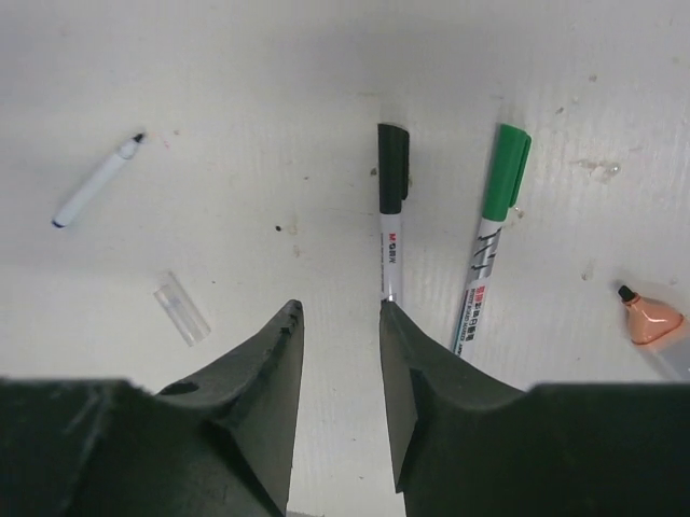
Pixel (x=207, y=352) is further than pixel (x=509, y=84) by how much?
roughly 8.4cm
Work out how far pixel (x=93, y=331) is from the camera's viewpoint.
roughly 28.4cm
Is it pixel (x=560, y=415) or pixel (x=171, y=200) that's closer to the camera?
pixel (x=560, y=415)
